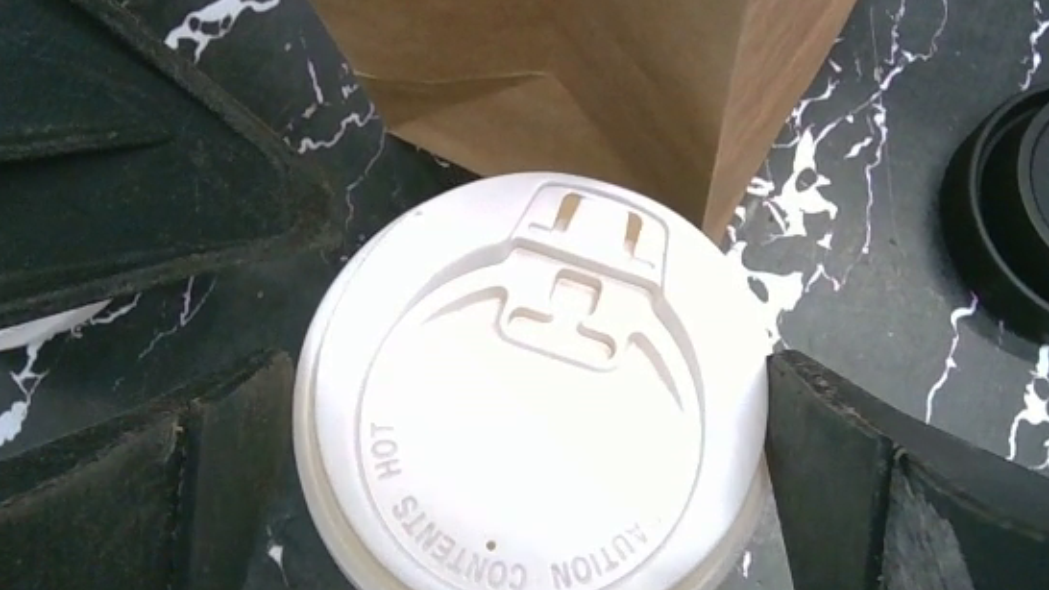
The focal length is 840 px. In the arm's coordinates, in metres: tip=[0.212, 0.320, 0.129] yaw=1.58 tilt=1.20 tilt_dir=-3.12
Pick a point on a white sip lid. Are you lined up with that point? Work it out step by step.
White sip lid: pixel (531, 368)
Spot straight below the gripper: (520, 368)
Offset right in the picture ≈ 0.002 m
Offset up in the picture ≈ -0.002 m
Picture right, in the arm's axes = (cos(yaw), sin(yaw)) = (cos(1.58), sin(1.58)) = (-0.009, 1.000)
Picture up, in the arm's axes = (-sin(yaw), cos(yaw)) = (-1.000, -0.009)
Move = offset right × picture right + offset up × picture up = 0.002 × (-0.009, 1.000) + (-0.002) × (-1.000, -0.009) = (0.002, 0.002) m
New position = tip + move = (0.212, 0.320) + (0.002, 0.002) = (0.214, 0.322) m
Distance to move = √(0.002² + 0.002²) = 0.003 m
Lined up (within 0.02 m)? 0.003 < 0.02, so yes
